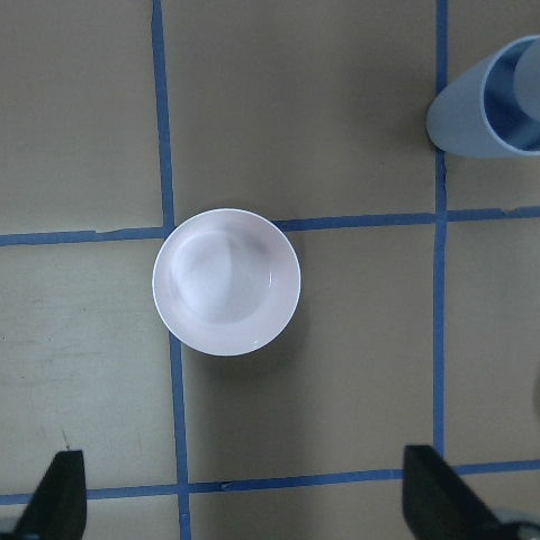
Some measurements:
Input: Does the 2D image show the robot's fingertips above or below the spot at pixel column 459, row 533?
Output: above
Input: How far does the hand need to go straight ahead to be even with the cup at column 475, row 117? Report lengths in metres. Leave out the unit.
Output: 0.215
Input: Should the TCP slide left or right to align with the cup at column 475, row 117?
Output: right
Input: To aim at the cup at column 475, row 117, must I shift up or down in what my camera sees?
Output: up
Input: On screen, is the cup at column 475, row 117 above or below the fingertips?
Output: above
